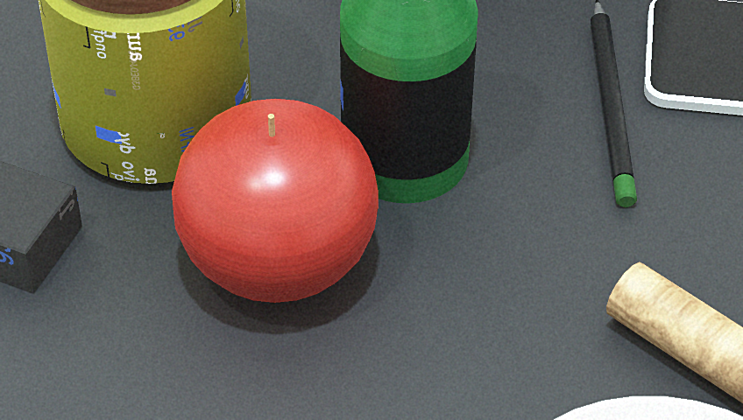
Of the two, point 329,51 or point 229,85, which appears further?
point 329,51

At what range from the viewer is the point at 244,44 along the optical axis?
782 millimetres

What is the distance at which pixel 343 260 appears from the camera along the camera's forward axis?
72.8cm

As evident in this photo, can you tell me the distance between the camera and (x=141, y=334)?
2.459 feet

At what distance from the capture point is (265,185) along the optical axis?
70.8 cm

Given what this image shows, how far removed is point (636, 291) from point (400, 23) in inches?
5.51

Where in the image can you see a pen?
[612,108]

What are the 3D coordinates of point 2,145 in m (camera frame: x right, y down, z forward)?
(-0.161, -0.028, 0.818)

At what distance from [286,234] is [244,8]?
115 millimetres

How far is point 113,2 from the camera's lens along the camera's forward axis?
72.2 cm

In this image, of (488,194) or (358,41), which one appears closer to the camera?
(358,41)

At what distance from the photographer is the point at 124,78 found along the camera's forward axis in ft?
2.456

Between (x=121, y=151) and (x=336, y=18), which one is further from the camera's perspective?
(x=336, y=18)

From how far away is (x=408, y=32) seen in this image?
0.730 meters

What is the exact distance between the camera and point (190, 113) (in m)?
0.770

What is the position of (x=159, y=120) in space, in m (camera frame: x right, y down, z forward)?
(-0.087, -0.037, 0.767)

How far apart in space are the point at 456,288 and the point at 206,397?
0.371ft

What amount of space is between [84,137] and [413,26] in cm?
15.4
